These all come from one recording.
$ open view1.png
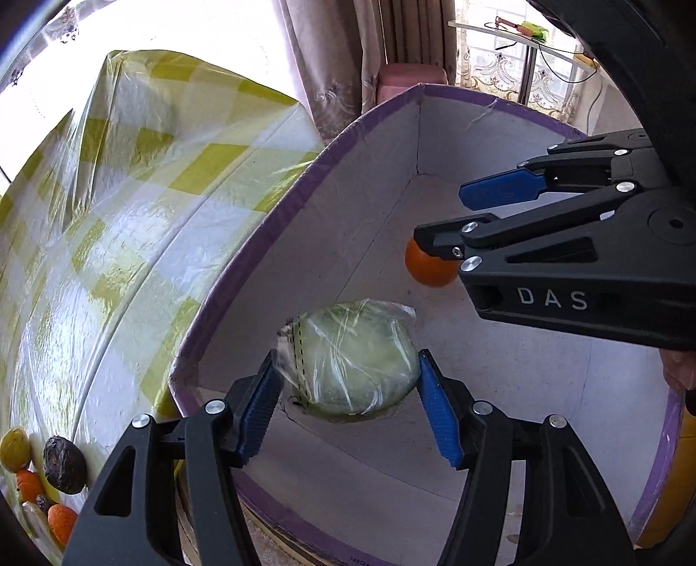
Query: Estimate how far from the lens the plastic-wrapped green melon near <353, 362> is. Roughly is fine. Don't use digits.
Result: eleven centimetres
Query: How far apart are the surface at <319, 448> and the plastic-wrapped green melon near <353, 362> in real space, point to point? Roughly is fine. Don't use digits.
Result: nine centimetres
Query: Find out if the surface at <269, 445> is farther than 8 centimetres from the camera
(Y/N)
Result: Y
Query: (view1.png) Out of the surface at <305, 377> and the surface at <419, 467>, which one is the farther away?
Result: the surface at <419, 467>
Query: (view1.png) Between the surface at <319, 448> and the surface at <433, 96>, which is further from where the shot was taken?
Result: the surface at <433, 96>
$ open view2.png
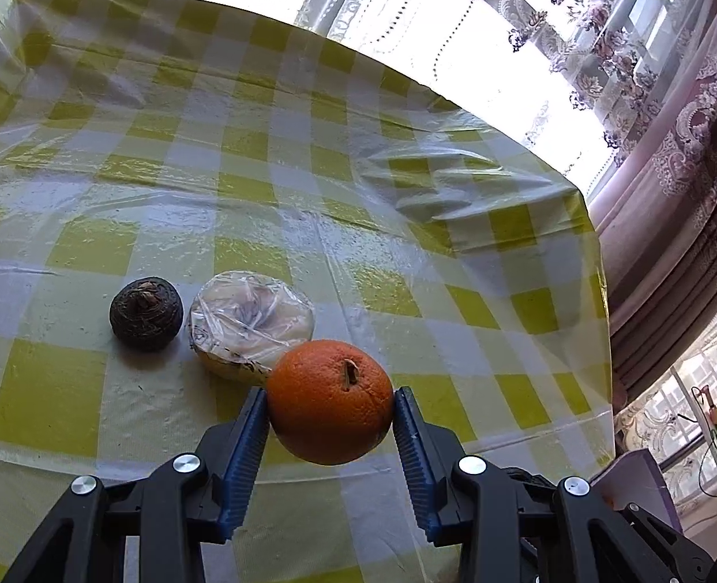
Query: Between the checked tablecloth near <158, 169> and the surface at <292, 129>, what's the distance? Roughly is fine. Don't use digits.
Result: twenty-one centimetres
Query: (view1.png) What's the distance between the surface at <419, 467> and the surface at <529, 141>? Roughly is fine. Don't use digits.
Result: thirty centimetres
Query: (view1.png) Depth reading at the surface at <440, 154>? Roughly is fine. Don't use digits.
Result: twenty-five centimetres
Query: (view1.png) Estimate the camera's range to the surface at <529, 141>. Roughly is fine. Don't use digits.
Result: nineteen centimetres
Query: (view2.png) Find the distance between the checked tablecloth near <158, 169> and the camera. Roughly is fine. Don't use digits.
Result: twenty-seven centimetres
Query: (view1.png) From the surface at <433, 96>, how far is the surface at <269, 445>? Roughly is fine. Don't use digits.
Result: thirty centimetres
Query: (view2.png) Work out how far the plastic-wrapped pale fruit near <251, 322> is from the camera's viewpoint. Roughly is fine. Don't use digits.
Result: sixteen centimetres
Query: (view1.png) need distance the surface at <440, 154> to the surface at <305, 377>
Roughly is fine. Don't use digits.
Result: twenty-six centimetres
